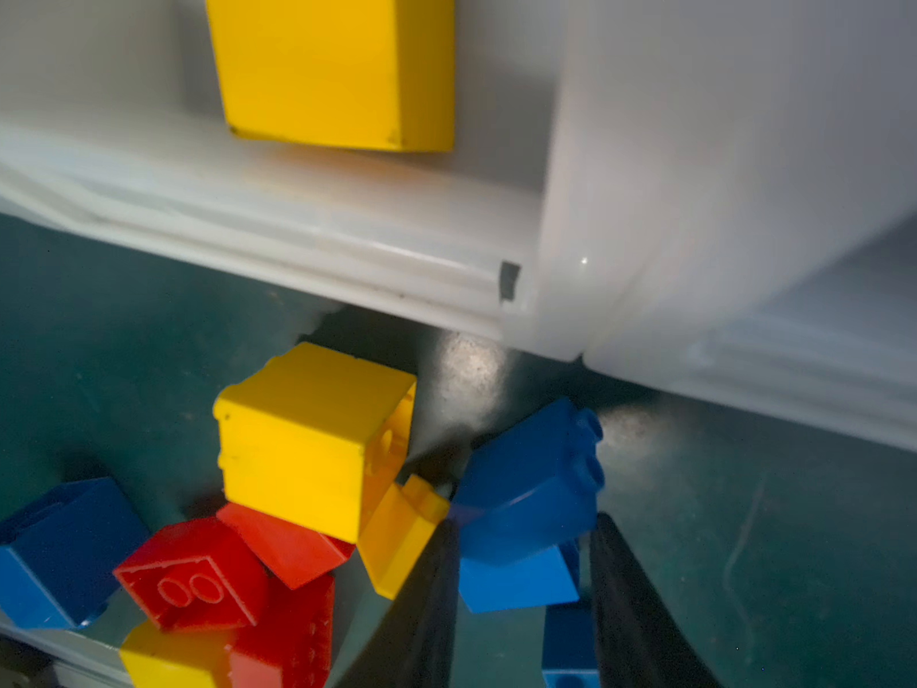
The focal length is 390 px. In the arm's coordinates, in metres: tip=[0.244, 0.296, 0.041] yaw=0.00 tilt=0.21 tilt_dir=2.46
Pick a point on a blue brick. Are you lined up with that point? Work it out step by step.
Blue brick: pixel (530, 476)
Where the gripper would land: (511, 536)
Offset right in the image ≈ 0.004 m
Offset up in the image ≈ 0.014 m
Image right, in the arm's axes = (cos(yaw), sin(yaw)) = (cos(0.00), sin(0.00)) = (1.000, 0.000)
Image up, in the arm's axes = (-sin(yaw), cos(yaw)) = (0.000, 1.000)
Move = offset right * image right + offset up * image up = 0.004 * (1.000, 0.000) + 0.014 * (0.000, 1.000) = (0.004, 0.014) m
Goal = tip + move = (0.244, 0.296) + (0.004, 0.014) = (0.248, 0.310) m
Distance to move = sqrt(0.004^2 + 0.014^2) = 0.015 m
Lined up (within 0.02 m)? 0.015 < 0.02, so yes
